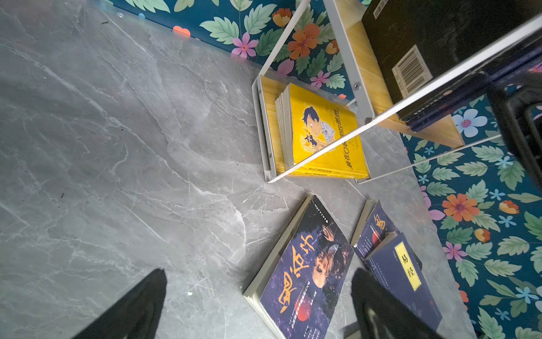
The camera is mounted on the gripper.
Question: Estimate the distance from the fingertips to the yellow book at (315, 120). Roughly is fine.
Answer: ~327 mm

